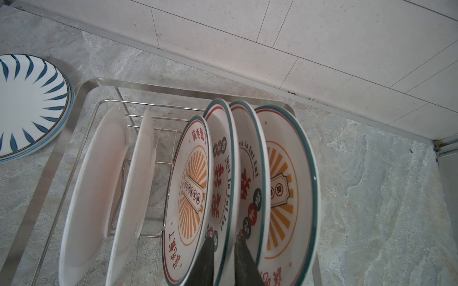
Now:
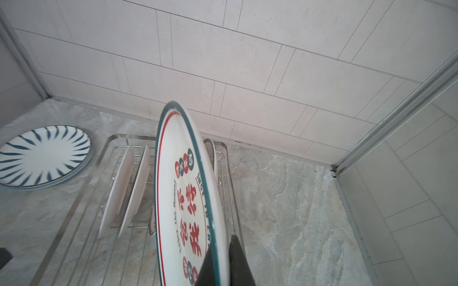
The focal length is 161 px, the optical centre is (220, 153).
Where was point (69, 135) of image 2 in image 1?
[35, 73]
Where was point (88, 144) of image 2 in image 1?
[65, 91]
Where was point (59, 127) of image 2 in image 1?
[19, 58]
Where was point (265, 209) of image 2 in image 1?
[330, 209]
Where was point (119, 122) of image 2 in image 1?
[112, 52]
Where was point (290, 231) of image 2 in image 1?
[365, 246]
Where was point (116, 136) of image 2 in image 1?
[95, 82]
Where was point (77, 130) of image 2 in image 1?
[47, 65]
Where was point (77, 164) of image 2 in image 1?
[52, 123]
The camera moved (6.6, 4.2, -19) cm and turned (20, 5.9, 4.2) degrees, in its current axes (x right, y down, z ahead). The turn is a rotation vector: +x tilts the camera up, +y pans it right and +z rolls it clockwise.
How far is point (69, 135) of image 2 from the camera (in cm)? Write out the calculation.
Match in image 1: (35, 73)
Lens distortion: small
Without the rotation = (35, 73) rotated by (-20, -5.9, -4.2) degrees = (9, 143)
Disparity in x = 9 − 69 = -60 px
Pixels from centre = 9 − 220 = -211 px
Depth = (focal length × move right − pixels from centre × move ahead) / disparity = (161 × 6.6 − (-211) × (-19)) / (-60) = (1062.6 − 4009) / (-60) = -2946.4 / (-60) = 49.1 cm
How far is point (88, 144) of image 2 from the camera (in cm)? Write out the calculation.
Match in image 1: (65, 91)
Lens distortion: small
Without the rotation = (65, 91) rotated by (-20, -5.9, -4.2) degrees = (38, 159)
Disparity in x = 38 − 88 = -50 px
Pixels from centre = 38 − 220 = -182 px
Depth = (focal length × move right − pixels from centre × move ahead) / disparity = (161 × 6.6 − (-182) × (-19)) / (-50) = (1062.6 − 3458) / (-50) = -2395.4 / (-50) = 47.9 cm
